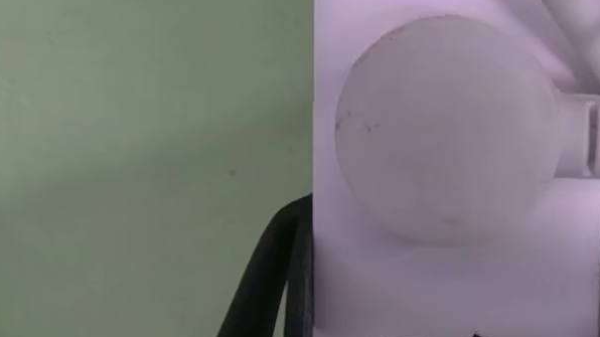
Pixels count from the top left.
**Find the depth of pixel 483,216. Measure in cm.**
9.9

**Find the depth of pixel 574,40. Measure in cm.**
10.1

**Find the depth of pixel 65,83. Measure in cm.**
16.8

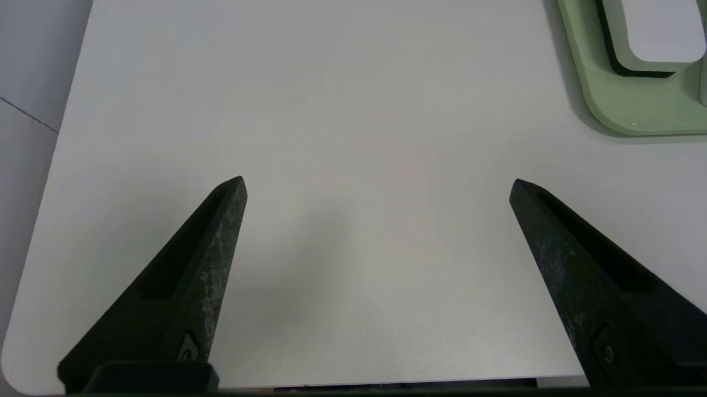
**Find the depth of pixel 276,59. Measure in cm.**
30.1

**Find the depth of pixel 651,22. Measure in cm.**
27.3

**Find the depth of pixel 476,31. Measure in cm.**
30.9

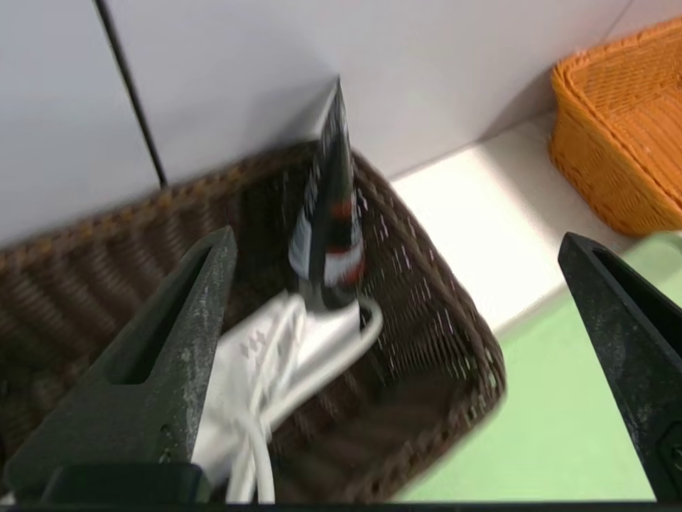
**Find the depth of pixel 278,225. Measure in cm.**
32.2

**Find the depth of pixel 110,140. Measure in cm.**
21.6

**Find the depth of pixel 521,47. Measure in cm.**
34.3

